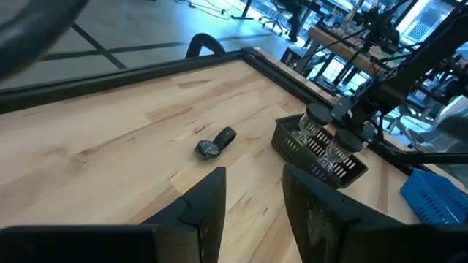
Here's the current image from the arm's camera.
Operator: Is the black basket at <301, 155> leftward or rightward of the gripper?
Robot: Right
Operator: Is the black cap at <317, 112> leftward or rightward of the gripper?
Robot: Right
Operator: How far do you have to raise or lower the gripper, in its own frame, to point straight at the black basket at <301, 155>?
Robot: 4.5 inches down
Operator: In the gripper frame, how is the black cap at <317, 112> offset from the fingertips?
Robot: 4.9 inches right, 1.8 inches down and 11.0 inches forward
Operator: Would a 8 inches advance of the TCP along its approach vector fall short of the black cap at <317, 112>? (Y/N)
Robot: Y
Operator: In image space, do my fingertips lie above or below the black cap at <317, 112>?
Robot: Below
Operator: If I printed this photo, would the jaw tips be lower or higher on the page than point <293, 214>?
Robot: Higher
